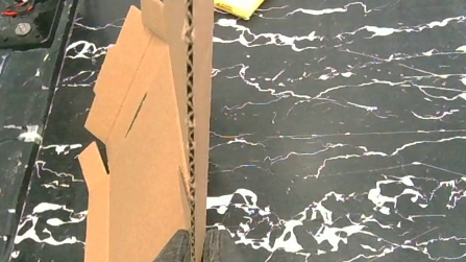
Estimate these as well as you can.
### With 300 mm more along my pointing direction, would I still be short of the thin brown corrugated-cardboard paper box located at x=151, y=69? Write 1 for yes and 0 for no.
0

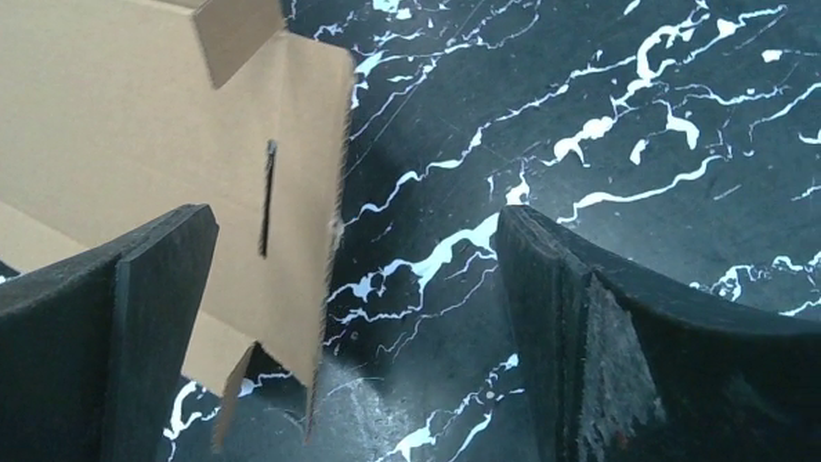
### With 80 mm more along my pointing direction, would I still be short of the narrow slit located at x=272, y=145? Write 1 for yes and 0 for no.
0

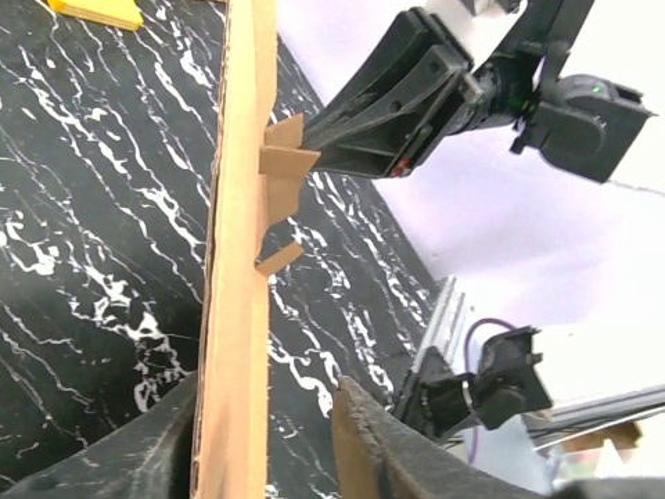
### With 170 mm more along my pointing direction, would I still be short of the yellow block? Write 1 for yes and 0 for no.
1

